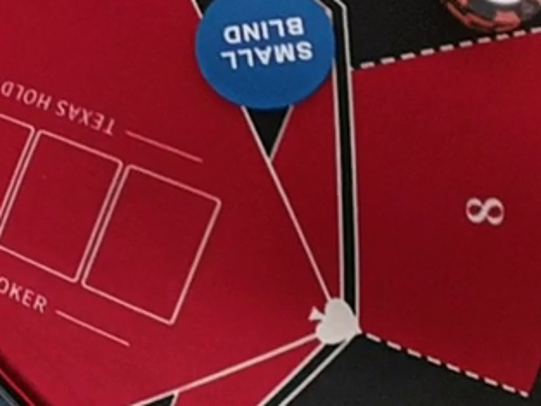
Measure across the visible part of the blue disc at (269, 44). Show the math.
Physical span ≈ 4.8 cm
Endpoints: (196, 44), (334, 44)
Span in the image = 334 - 196 = 138 px
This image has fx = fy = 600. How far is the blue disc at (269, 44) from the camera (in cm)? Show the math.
Distance = focal length · physical span / span in the image = 600 · 4.8 / 138 = 20.9 cm
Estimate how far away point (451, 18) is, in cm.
20.0
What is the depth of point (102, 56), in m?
0.210
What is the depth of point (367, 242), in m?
0.197
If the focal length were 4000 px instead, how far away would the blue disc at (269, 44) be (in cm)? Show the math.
Distance = focal length · physical span / span in the image = 4000 · 4.8 / 138 = 139.1 cm
